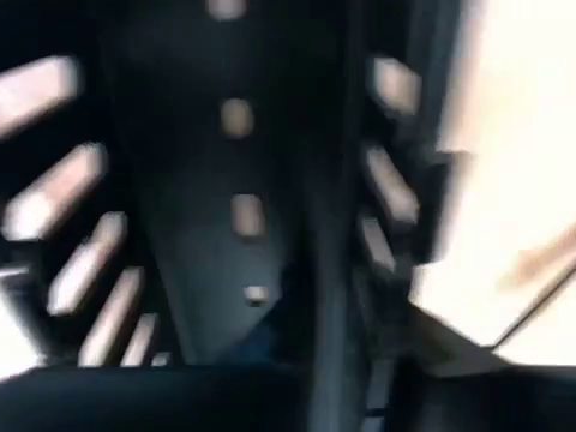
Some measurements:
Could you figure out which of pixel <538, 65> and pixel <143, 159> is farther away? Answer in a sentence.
Of the two, pixel <538, 65> and pixel <143, 159>, the farther is pixel <143, 159>.
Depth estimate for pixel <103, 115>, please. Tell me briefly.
The image puts pixel <103, 115> at a depth of 92 millimeters.
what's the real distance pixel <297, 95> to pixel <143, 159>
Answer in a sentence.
Pixel <143, 159> lies at a distance from pixel <297, 95> of about 42 millimeters.
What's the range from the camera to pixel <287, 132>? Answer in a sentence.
Seen from the camera, pixel <287, 132> lies at a depth of 95 millimeters.
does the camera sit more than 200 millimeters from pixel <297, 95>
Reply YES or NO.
NO
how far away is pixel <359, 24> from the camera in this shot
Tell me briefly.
The camera is separated from pixel <359, 24> by 83 millimeters.
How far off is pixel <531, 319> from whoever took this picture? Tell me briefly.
Pixel <531, 319> appears at a camera distance of 98 millimeters.
